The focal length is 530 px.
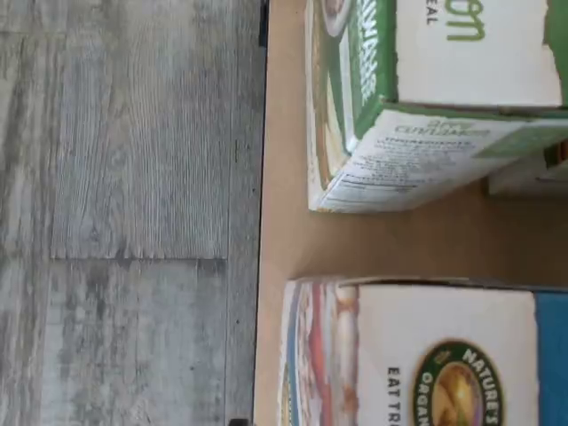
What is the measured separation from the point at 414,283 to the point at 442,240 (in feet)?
0.692

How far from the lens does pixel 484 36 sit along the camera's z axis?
134 mm

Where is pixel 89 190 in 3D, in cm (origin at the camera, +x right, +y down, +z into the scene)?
(-15.5, -2.5, 41.1)

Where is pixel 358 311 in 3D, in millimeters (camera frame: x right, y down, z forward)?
(16, 21, 123)

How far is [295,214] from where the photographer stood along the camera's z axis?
33.2 centimetres

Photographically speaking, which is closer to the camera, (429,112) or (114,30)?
(429,112)

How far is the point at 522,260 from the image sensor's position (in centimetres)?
33.4

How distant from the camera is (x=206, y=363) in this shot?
0.395m

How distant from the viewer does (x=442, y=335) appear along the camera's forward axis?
0.124 m

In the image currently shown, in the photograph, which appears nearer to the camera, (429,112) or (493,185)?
(429,112)

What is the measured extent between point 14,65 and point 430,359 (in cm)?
42.1

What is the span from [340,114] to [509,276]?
0.659 feet

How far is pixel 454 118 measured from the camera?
0.137 metres

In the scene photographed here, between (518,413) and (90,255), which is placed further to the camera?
(90,255)

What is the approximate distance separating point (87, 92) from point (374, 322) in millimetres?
369

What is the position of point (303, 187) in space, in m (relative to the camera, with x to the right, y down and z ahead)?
(0.007, -0.022, 0.334)

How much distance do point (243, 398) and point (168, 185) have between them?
0.553 feet

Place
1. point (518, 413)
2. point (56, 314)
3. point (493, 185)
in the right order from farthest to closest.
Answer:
1. point (56, 314)
2. point (493, 185)
3. point (518, 413)

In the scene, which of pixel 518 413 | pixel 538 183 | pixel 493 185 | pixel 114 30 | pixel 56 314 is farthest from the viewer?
pixel 114 30

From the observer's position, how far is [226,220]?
40.9 cm

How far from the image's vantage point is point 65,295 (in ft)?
1.311

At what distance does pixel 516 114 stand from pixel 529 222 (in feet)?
0.736

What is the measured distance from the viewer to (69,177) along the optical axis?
411 mm
